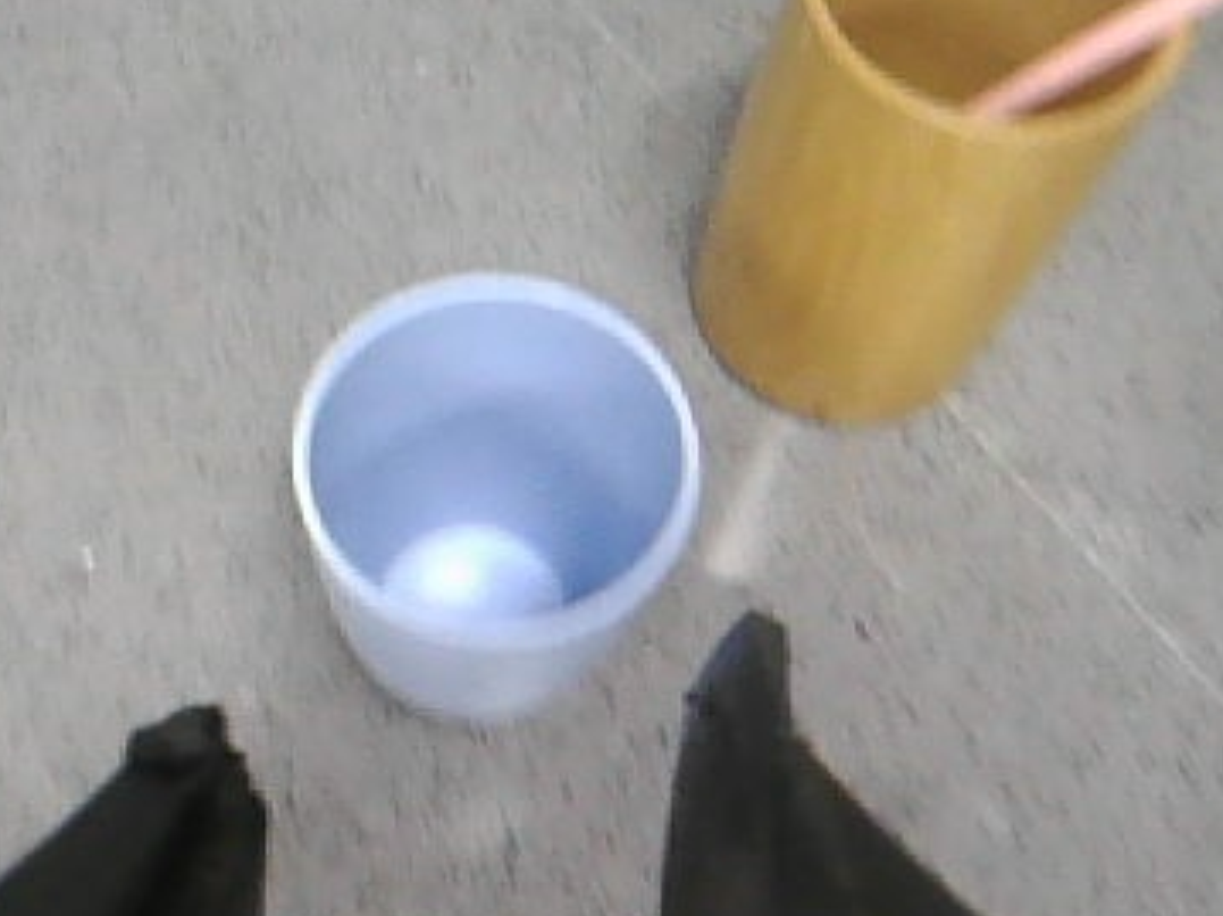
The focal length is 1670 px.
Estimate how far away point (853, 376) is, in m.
0.419
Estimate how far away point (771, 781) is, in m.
0.106
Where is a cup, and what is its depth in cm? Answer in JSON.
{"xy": [492, 434], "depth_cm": 38.2}
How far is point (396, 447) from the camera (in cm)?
37.2
